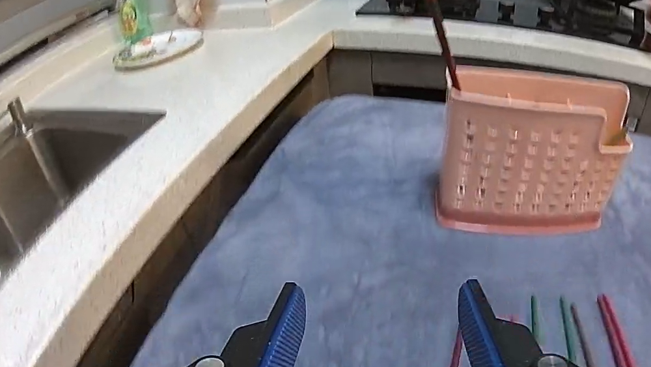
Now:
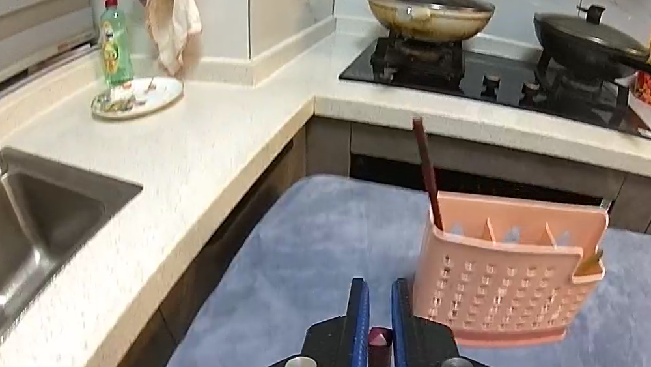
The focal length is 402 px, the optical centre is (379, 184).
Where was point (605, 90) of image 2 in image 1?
[621, 15]
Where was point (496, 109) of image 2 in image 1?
[513, 30]
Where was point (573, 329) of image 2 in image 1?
[607, 220]
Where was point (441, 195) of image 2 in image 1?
[460, 71]
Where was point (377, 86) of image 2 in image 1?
[394, 17]
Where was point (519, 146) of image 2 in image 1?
[539, 64]
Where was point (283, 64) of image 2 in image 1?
[300, 8]
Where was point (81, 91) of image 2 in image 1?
[102, 54]
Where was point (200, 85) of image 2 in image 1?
[220, 32]
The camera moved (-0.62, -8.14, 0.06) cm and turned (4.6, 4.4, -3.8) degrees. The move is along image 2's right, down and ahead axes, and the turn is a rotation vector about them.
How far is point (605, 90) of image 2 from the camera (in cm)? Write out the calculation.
Same point in image 1: (621, 15)
Lens distortion: too large to triangulate
Estimated depth ≈ 94.5 cm
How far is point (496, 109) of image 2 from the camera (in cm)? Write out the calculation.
Same point in image 1: (513, 30)
Lens distortion: too large to triangulate
Estimated depth ≈ 80.0 cm
